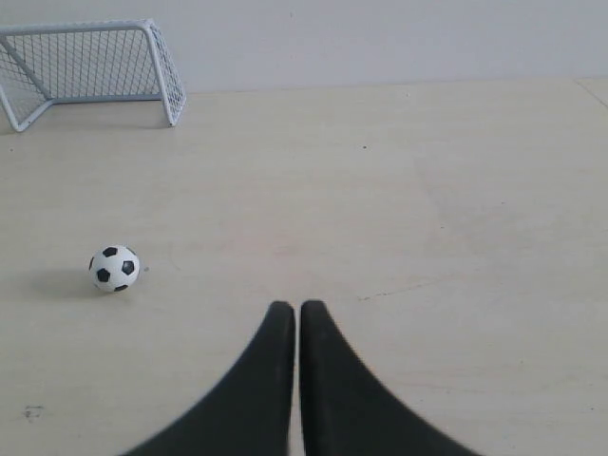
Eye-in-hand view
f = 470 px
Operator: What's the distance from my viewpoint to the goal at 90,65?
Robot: About 61.8 cm.
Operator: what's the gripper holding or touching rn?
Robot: nothing
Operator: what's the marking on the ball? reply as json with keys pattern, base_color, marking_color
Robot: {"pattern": "patches", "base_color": "white", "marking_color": "black"}
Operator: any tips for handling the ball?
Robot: grip gently around the middle, it can roll
